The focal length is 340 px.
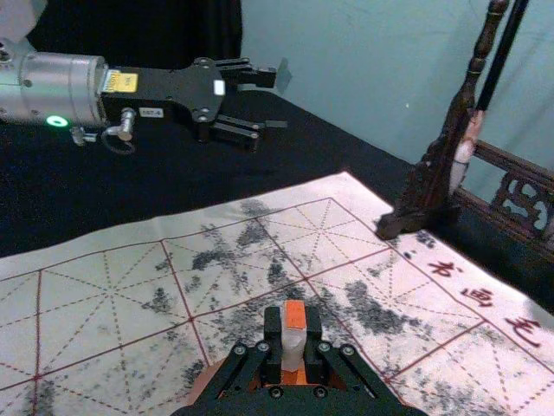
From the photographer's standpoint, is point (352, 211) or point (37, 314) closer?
point (37, 314)

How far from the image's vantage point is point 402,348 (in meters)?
0.23

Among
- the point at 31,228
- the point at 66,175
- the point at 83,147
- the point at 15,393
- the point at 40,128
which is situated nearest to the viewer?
the point at 15,393

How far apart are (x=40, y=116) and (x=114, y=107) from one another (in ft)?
0.18

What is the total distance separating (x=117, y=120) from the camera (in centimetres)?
27.9

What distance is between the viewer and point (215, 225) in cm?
34.7

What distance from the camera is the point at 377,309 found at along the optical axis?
264 mm

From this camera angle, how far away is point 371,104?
1.703ft

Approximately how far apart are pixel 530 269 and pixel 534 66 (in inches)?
7.75

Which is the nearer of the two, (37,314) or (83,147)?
(37,314)

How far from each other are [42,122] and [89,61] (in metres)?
0.06

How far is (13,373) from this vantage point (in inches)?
8.40

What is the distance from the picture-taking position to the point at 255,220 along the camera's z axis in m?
0.36

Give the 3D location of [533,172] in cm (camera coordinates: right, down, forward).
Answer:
(18.6, -2.5, 24.3)

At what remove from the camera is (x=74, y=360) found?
221mm

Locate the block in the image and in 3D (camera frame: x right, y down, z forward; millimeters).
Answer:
(294, 336), at (8, 54, 142)

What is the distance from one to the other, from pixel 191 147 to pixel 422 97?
325 mm

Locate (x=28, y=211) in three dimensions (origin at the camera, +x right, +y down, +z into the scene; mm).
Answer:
(-255, 4, 350)
